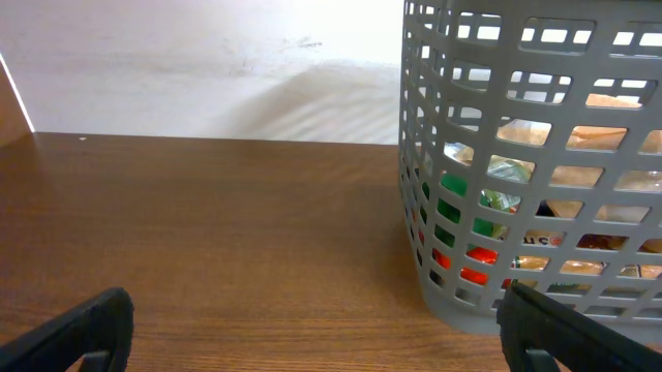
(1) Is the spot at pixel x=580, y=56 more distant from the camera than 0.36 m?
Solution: No
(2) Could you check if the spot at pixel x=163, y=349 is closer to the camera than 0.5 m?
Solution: Yes
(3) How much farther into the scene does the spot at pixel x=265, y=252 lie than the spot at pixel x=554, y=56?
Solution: About 0.213 m
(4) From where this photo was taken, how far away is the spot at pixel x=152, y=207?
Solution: About 0.425 m
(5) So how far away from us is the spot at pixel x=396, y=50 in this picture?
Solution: About 0.545 m
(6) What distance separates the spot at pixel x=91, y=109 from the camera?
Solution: About 0.603 m
